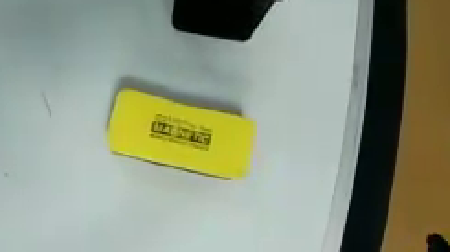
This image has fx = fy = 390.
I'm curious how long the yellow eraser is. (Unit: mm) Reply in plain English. Maybe 108 mm.
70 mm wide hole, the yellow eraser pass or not yes
